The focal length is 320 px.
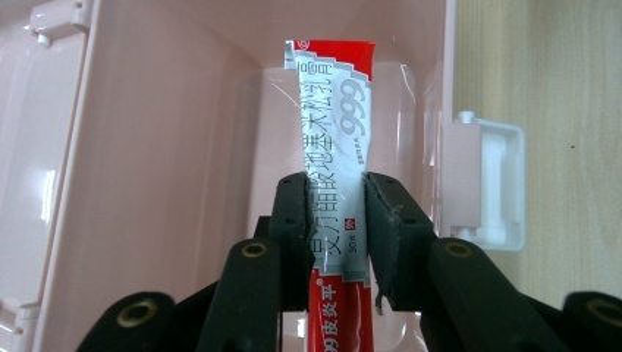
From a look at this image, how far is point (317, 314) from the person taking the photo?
0.293 feet

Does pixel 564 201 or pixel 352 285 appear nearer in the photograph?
pixel 352 285

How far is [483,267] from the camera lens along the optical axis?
0.203 ft

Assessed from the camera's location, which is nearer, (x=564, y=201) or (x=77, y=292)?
(x=77, y=292)

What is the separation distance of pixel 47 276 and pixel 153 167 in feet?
0.241

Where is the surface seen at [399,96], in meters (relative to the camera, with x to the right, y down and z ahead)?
(0.065, -0.059, 0.233)

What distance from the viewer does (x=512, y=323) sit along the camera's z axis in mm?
48

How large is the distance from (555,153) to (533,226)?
0.050m

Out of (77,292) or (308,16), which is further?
(308,16)

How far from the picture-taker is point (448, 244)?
2.76 inches

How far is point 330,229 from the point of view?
92mm

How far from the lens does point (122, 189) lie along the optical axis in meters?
0.166

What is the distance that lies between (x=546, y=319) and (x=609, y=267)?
0.601ft

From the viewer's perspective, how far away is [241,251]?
0.222ft

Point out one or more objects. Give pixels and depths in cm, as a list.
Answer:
- red-and-silver sachet (333, 94): 9.4 cm
- white latch (492, 176): 11.3 cm

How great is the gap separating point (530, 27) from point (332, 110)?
210 millimetres

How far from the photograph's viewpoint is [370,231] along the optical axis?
0.303 feet

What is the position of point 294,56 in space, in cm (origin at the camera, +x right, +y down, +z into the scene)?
(-0.5, -3.6, 9.5)
